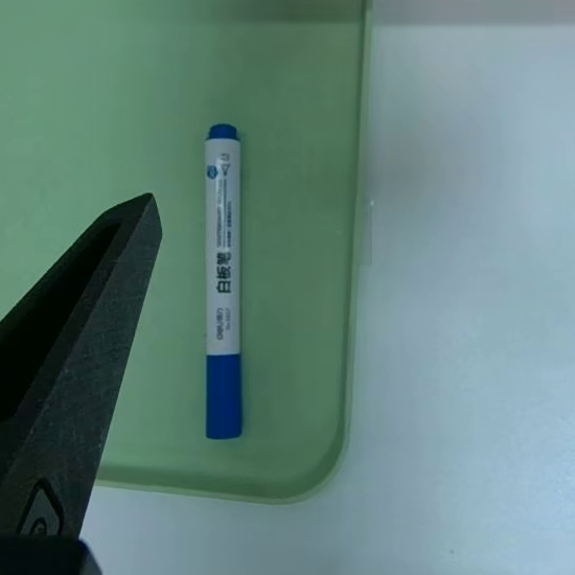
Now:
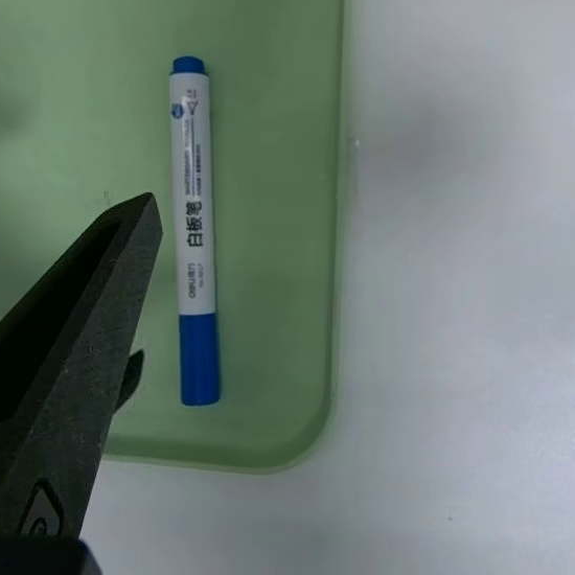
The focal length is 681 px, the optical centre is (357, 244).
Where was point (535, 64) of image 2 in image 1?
[530, 134]
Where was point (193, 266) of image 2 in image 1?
[221, 310]
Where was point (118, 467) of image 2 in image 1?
[147, 496]
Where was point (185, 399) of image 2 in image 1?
[210, 433]
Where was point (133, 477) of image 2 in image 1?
[162, 506]
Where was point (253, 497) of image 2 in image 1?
[271, 526]
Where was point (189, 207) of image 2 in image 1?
[220, 257]
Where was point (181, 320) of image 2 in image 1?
[208, 360]
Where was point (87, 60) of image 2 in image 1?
[131, 126]
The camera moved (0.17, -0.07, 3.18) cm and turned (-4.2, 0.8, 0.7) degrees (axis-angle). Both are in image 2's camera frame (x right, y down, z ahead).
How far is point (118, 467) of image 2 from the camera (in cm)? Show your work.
Same point in image 1: (147, 496)
Lens distortion: small
Corrected for the turn = (147, 496) rotated by (4.2, -0.8, -0.7) degrees = (144, 444)
Shift in x = 144 - 118 = 26 px
Pixels from centre = 144 - 357 = -213 px
Depth = (focal length × move right - pixels from centre × move ahead) / shift = (681 × 0.17 - (-213) × 3.18) / 26 = (115.77 - (-677.34)) / 26 = 793.11 / 26 = 30.5 cm
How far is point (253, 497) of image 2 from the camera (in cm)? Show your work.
Same point in image 1: (271, 526)
Lens distortion: small
Corrected for the turn = (271, 526) rotated by (4.2, -0.8, -0.7) degrees = (267, 471)
Shift in y = 471 - 497 = -26 px
Pixels from centre = 471 - 244 = 227 px
Depth = (focal length × move down - pixels from centre × move ahead) / shift = (681 × (-0.07) - 227 × 3.18) / (-26) = (-47.67 - 721.86) / (-26) = -769.53 / (-26) = 29.6 cm
